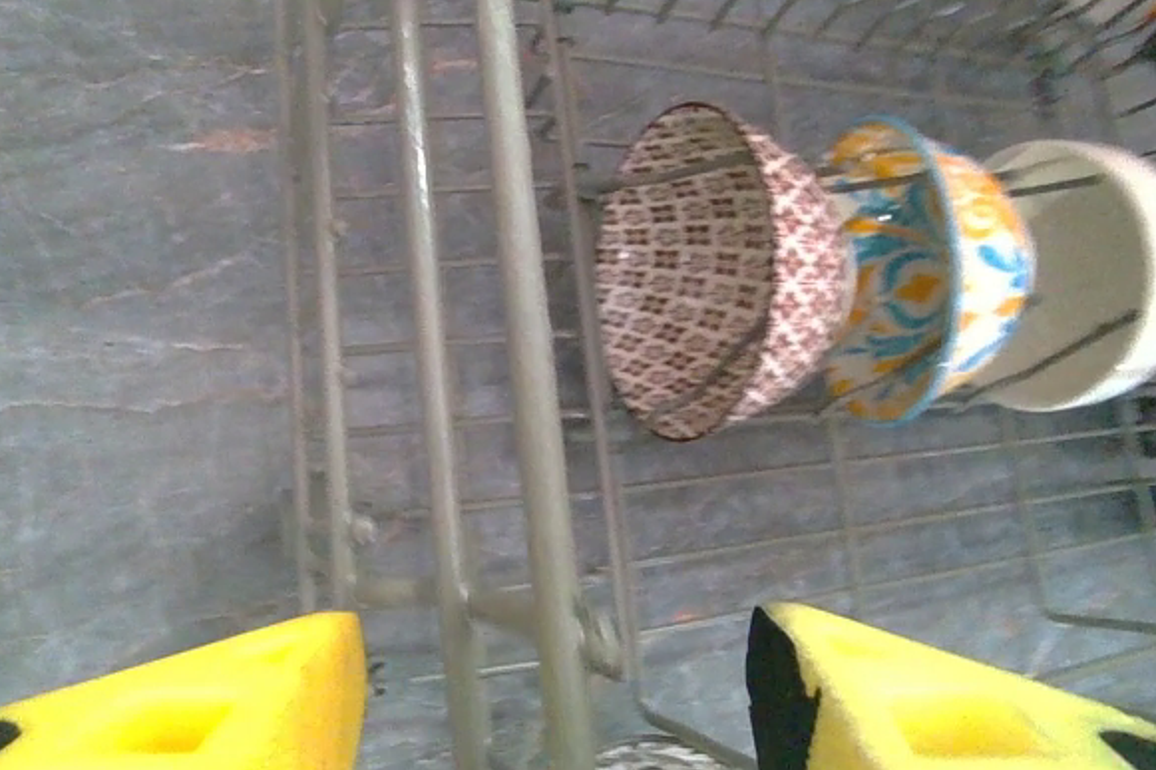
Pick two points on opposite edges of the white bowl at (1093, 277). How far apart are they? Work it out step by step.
Real span ≈ 10.6 cm
Edges: (1064, 409), (1104, 146)
Apparent span = √((1104 − 1064)² + (409 − 146)²) = 266 px
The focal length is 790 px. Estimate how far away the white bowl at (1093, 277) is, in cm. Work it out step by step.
Depth = focal length × real span ÷ apparent span = 790 × 10.6 ÷ 266 = 31.5 cm
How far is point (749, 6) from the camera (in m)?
0.426
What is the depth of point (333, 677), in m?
0.083
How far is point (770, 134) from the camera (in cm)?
41.3
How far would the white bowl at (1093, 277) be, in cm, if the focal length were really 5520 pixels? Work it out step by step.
Depth = focal length × real span ÷ apparent span = 5520 × 10.6 ÷ 266 = 220.0 cm
